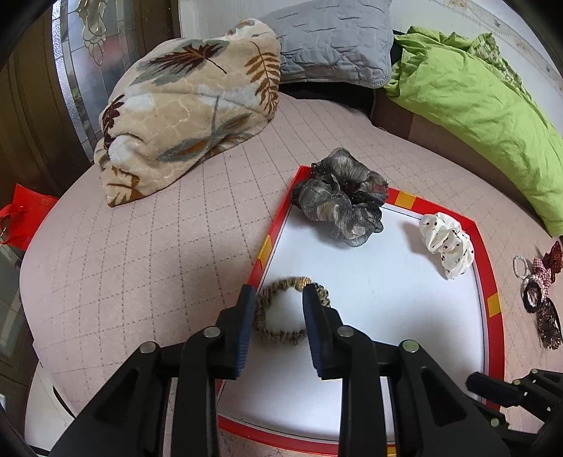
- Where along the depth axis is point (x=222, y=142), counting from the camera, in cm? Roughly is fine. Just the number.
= 31
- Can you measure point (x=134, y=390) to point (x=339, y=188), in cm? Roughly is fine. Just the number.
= 22
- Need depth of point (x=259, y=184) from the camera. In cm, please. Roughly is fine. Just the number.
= 27
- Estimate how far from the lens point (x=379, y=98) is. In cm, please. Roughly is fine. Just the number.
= 44
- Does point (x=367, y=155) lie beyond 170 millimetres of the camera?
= yes
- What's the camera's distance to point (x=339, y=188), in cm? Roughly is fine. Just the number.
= 21
